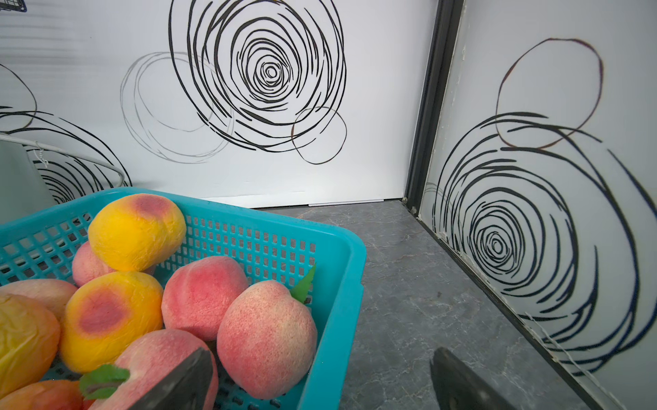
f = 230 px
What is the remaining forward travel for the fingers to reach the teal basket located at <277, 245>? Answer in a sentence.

Along where the gripper points, the separation between its tips and the teal basket is 5.3 inches.

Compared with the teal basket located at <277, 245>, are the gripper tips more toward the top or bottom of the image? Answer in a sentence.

The gripper tips are nearer the bottom of the image than the teal basket located at <277, 245>.

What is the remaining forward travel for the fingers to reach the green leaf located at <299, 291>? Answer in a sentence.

Along where the gripper points, the separation between its tips and the green leaf located at <299, 291> is 3.6 inches.

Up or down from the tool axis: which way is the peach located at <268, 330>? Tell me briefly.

Move down.

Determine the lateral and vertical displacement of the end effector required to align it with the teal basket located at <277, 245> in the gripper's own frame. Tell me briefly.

You'd move 1.9 inches to the left and 2.2 inches down.

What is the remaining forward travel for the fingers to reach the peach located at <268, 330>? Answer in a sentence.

Along where the gripper points, the separation between its tips and the peach located at <268, 330> is 1.9 inches.

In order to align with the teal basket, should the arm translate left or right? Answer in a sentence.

For alignment with the teal basket, the direction of travel is left.

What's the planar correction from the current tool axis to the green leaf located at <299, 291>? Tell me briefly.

Go 0.8 inches to the left and 2.9 inches down.

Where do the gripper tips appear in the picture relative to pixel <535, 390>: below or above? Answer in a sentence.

The gripper tips appear above pixel <535, 390> in the picture.

